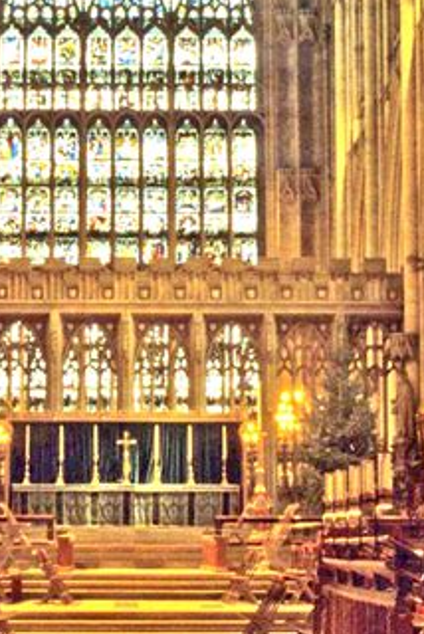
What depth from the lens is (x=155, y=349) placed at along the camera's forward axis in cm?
3156

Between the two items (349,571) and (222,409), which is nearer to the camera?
(349,571)

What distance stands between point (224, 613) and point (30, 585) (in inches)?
174

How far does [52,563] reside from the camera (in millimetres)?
21225

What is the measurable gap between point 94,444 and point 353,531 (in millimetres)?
15503

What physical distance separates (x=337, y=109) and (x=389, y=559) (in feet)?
105

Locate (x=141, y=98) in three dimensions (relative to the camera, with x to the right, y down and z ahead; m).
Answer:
(-1.88, -5.83, 42.93)

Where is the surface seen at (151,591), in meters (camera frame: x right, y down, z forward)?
(-0.80, 3.65, 21.36)

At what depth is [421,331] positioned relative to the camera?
97.5 feet

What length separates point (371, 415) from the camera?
2817 cm

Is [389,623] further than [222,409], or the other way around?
[222,409]

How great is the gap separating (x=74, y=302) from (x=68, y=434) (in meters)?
2.56

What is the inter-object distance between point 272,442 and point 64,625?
13954mm

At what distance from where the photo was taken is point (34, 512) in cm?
3037

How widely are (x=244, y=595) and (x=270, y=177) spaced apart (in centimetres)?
2300

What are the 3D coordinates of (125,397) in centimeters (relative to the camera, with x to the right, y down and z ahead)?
(-164, 153, 3066)

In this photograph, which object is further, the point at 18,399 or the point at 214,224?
the point at 214,224

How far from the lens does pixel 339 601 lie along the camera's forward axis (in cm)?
1184

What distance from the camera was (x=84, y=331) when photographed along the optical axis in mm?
31377

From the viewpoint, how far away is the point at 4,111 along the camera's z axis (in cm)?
4263

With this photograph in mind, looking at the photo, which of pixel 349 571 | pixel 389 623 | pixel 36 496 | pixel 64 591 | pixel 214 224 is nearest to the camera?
pixel 389 623

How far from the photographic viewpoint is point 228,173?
140 feet

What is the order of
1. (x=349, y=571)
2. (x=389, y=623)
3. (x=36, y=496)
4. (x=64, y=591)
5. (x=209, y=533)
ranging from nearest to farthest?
(x=389, y=623) < (x=349, y=571) < (x=64, y=591) < (x=209, y=533) < (x=36, y=496)
